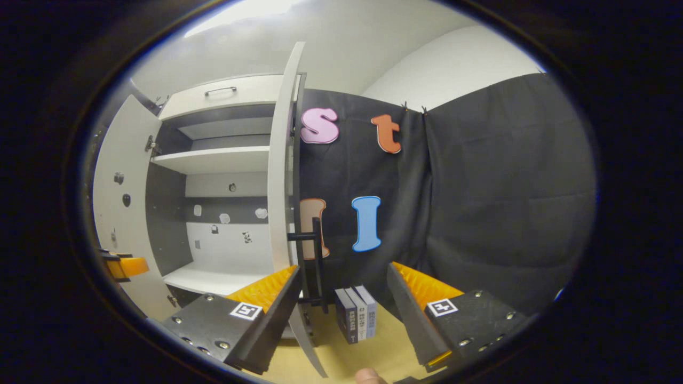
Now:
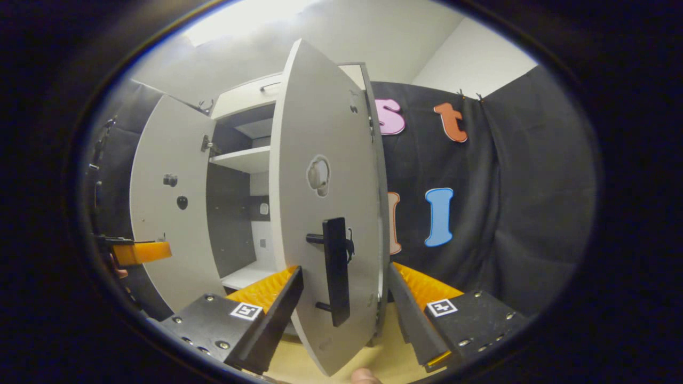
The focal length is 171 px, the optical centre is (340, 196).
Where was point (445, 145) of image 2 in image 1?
[377, 156]
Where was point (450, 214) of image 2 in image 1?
[377, 221]
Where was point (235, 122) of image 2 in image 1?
[180, 124]
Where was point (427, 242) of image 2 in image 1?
[355, 247]
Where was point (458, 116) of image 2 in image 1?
[395, 128]
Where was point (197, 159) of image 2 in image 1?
[141, 159]
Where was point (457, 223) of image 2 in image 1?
[385, 229]
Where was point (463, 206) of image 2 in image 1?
[392, 213]
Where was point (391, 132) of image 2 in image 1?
[323, 141]
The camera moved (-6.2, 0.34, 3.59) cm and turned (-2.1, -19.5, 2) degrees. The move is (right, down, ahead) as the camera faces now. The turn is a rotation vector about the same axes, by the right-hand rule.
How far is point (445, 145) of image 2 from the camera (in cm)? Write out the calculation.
Same point in image 1: (377, 156)
Lens distortion: too large to triangulate
Estimated depth: about 69.1 cm
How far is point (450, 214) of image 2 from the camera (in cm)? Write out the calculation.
Same point in image 1: (377, 221)
Lens distortion: too large to triangulate
Estimated depth: about 68.5 cm
